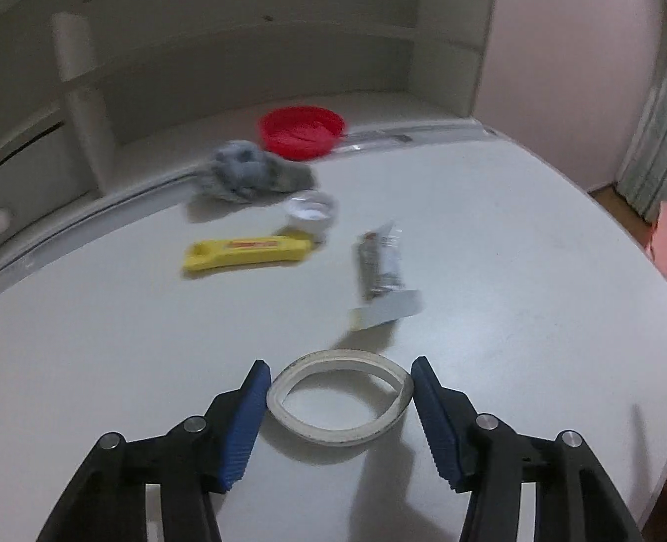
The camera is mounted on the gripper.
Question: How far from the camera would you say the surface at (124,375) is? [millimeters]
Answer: Approximately 126 mm.

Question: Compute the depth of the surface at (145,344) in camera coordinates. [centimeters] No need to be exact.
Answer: Approximately 14 cm.

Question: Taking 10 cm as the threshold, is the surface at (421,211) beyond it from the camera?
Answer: Yes.

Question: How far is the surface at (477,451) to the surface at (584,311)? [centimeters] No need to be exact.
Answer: Approximately 18 cm.

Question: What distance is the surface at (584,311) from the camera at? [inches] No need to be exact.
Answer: Approximately 7 in.

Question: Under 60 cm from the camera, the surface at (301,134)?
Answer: Yes.

